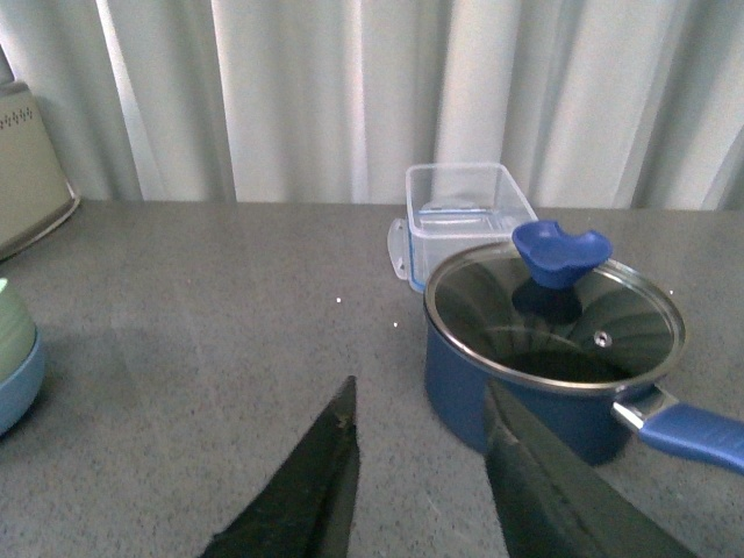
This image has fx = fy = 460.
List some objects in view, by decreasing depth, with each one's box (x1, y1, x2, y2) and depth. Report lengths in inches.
1. clear plastic container: [388, 163, 537, 292], 26.8 in
2. beige kitchen appliance: [0, 81, 79, 260], 24.3 in
3. white curtain: [0, 0, 744, 209], 24.1 in
4. blue bowl: [0, 330, 45, 436], 12.7 in
5. blue bowl: [513, 221, 613, 289], 11.6 in

